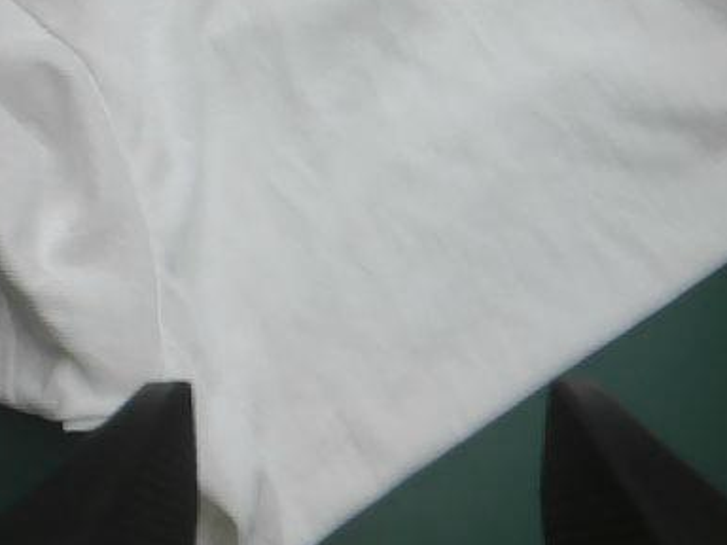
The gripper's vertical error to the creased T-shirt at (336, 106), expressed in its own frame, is 0.03 m down.
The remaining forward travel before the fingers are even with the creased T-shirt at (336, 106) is 0.28 m.
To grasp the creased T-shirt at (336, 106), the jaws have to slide left.
